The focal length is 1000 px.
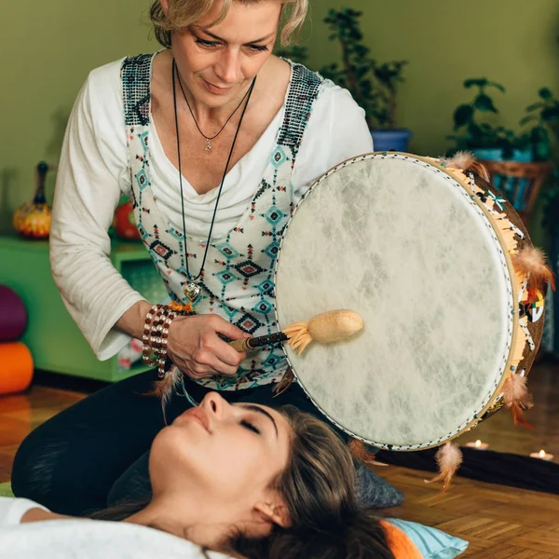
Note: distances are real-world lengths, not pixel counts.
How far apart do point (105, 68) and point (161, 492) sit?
0.92m

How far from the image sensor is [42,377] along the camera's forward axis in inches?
150

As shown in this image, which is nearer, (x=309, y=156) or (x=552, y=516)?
(x=309, y=156)

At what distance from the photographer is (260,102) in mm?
1945

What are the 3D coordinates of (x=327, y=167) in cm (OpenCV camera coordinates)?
(9, -21, 190)

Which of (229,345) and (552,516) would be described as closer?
(229,345)

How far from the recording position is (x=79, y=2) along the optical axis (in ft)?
13.9

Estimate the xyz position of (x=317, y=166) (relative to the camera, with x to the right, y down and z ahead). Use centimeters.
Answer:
(7, -21, 189)

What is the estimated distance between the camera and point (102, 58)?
171 inches

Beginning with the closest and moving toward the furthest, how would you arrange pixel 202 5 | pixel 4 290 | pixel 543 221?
pixel 202 5, pixel 4 290, pixel 543 221

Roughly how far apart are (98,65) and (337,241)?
9.62ft

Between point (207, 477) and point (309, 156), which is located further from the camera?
point (309, 156)

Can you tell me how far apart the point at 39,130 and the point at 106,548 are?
310cm

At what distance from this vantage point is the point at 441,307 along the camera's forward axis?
152cm

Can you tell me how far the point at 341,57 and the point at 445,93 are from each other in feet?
2.19

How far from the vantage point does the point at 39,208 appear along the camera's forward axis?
3803 mm

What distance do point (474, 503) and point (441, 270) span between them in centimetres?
112

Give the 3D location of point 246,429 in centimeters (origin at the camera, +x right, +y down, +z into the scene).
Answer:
(-5, 23, 151)

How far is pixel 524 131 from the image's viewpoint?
4.50m

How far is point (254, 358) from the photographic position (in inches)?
77.4

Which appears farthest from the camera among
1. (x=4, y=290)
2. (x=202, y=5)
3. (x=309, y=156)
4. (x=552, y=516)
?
(x=4, y=290)

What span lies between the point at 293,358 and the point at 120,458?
1.45ft

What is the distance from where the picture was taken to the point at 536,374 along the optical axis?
4.13 m
